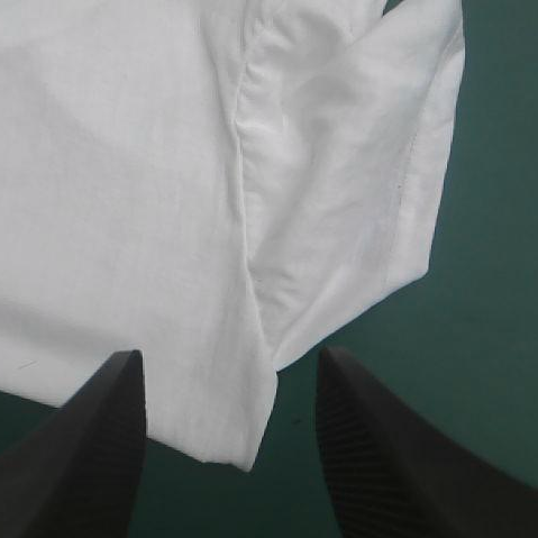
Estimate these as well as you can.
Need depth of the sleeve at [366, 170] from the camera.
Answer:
about 0.272 metres
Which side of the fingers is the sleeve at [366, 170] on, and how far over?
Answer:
right by 0.071 metres
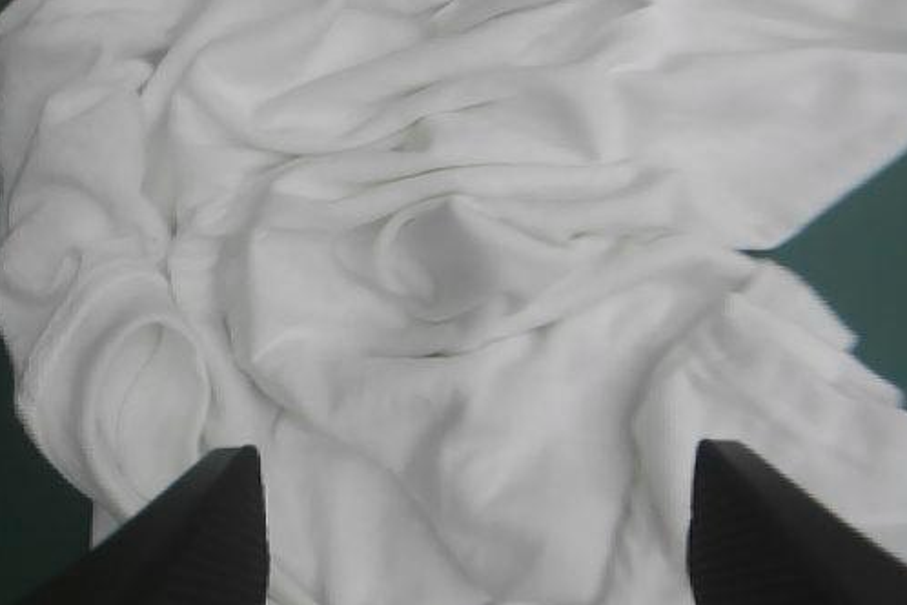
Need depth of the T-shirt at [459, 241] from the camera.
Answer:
about 0.280 metres
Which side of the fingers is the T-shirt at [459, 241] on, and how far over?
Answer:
left by 0.001 metres
